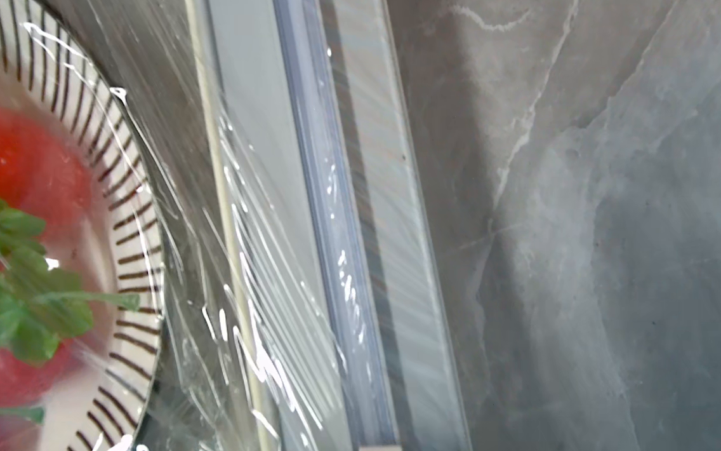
What's the z-distance of the spot at (546, 189) from the camera?
(a) 18.3 centimetres
(b) 9.1 centimetres
(c) 4.5 centimetres
Answer: a
camera to the spot at (440, 40) distance pls
(a) 18.5 centimetres
(b) 34.3 centimetres
Answer: a
Now find how far the spot at (432, 124) is from the spot at (102, 305).
(a) 26.3 centimetres
(b) 13.3 centimetres
Answer: b
Between the spot at (647, 234) and the spot at (102, 305), which is at greater depth?
(a) the spot at (102, 305)
(b) the spot at (647, 234)
Answer: b
Which of these is closer to the viewer: the spot at (320, 443) or the spot at (409, 72)?
(a) the spot at (320, 443)
(b) the spot at (409, 72)
Answer: a
